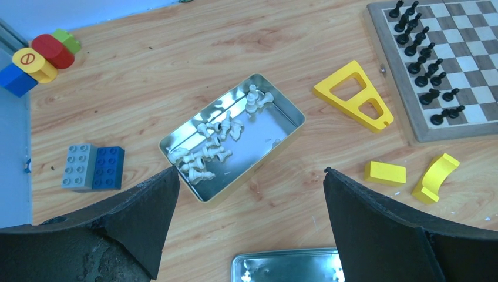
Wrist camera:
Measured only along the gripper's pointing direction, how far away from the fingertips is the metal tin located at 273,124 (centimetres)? approximately 20.5 cm
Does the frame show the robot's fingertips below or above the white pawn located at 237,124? below
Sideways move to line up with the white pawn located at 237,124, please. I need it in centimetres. left 2.5 cm
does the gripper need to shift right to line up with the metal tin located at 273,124 yes
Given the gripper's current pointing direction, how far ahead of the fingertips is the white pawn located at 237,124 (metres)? approximately 0.200 m
